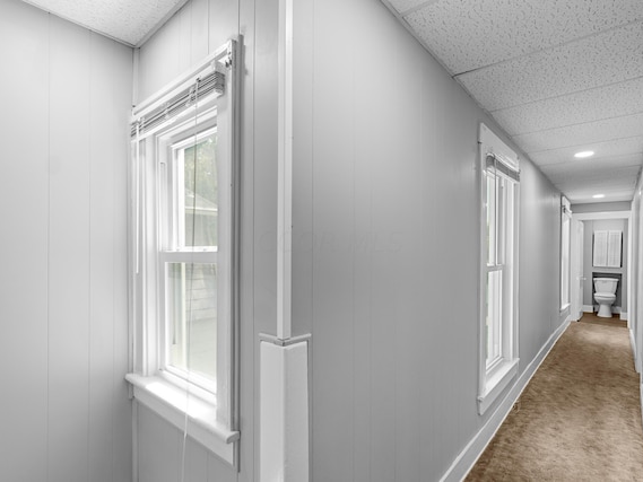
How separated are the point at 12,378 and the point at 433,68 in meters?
2.36

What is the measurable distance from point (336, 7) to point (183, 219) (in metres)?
1.18

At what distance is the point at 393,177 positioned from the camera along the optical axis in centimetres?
154

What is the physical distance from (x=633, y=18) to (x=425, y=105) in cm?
90

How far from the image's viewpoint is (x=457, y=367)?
2.07 metres

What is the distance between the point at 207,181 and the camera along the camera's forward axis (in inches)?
66.8

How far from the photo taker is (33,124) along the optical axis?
4.98 feet

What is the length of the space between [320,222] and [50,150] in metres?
1.27

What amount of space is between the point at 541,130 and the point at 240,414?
305 centimetres

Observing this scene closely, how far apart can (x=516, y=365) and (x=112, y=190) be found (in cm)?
340

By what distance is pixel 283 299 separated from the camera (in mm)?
1073

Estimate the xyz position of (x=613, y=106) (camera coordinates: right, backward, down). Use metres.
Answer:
(2.00, -2.40, -0.92)

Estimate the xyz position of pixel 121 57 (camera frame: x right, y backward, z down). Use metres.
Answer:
(-1.00, -1.81, -0.92)

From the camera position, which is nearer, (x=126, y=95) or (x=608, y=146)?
(x=126, y=95)

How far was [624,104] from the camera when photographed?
92.9 inches

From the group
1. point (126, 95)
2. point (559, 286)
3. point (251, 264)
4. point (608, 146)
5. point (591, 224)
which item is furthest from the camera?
point (591, 224)

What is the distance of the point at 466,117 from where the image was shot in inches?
86.9

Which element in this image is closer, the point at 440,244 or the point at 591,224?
the point at 440,244

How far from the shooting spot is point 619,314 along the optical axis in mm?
7565

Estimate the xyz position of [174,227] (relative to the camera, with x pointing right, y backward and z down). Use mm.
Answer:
(-748, -1845, -69)

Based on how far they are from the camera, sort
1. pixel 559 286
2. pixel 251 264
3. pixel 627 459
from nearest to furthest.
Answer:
pixel 251 264 < pixel 627 459 < pixel 559 286

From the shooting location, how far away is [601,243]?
25.4ft

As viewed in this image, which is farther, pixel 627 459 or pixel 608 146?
pixel 608 146
